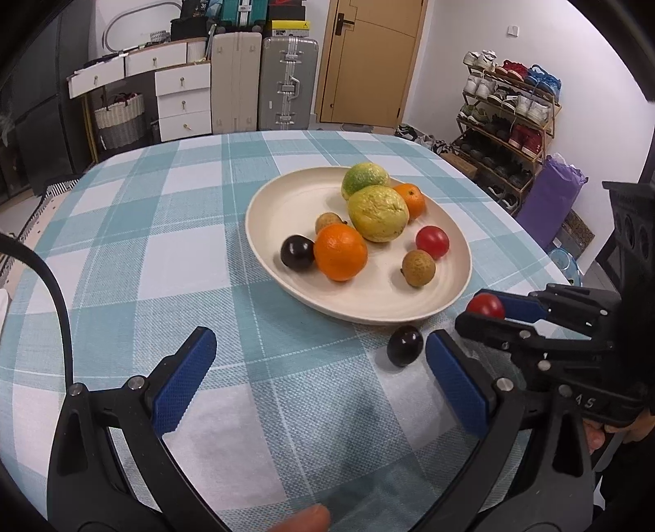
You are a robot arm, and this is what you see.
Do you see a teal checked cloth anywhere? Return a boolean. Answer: true
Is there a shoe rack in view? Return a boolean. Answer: true
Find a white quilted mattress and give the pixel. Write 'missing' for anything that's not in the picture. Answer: missing
